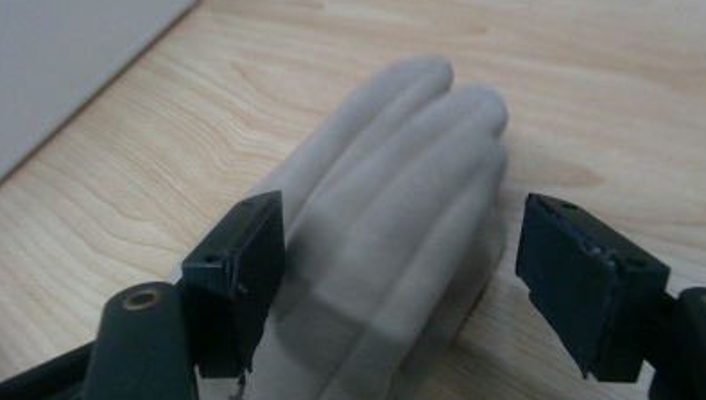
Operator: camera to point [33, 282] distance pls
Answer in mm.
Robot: approximately 175 mm
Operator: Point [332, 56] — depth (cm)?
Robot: approximately 20.3 cm
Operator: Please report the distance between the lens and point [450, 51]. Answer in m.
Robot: approximately 0.182 m
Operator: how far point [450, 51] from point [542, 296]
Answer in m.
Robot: approximately 0.132 m
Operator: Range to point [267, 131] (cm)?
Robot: approximately 18.6 cm
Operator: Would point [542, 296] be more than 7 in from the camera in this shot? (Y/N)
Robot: N
